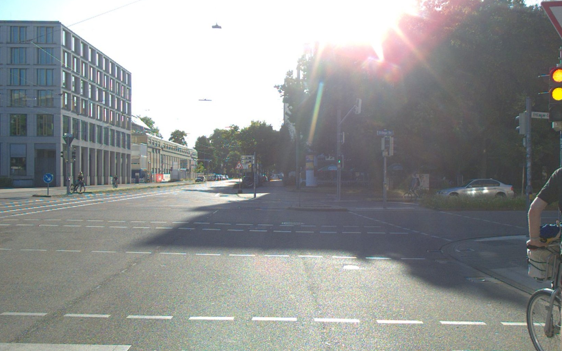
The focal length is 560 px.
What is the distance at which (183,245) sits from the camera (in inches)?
495

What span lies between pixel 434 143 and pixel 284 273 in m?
36.4

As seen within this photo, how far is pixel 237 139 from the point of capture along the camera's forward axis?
7893cm

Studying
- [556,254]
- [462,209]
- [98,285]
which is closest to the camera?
[556,254]

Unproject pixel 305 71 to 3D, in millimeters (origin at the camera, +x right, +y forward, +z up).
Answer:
(2281, 51781, 9223)

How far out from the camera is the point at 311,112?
1848 inches

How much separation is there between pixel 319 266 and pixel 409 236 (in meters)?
5.95

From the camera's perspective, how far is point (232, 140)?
7883 centimetres

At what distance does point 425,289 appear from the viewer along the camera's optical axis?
810 cm

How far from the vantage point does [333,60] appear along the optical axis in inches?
1891

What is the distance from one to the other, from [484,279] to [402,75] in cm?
3537

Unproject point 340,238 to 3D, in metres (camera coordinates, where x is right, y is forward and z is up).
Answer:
(1.56, 14.47, -1.58)

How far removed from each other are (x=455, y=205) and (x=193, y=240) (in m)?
14.4

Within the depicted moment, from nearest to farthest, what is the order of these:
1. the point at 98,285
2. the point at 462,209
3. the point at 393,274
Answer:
1. the point at 98,285
2. the point at 393,274
3. the point at 462,209

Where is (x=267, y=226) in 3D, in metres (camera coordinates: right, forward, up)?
(-0.42, 17.52, -1.54)

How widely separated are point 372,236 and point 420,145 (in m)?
33.3

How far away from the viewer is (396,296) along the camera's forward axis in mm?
7756

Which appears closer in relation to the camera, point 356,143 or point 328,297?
point 328,297

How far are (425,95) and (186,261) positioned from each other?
35432mm

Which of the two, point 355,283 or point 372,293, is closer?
point 372,293

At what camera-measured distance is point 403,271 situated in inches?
380

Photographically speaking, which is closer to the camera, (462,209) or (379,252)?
(379,252)

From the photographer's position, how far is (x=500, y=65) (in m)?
42.6
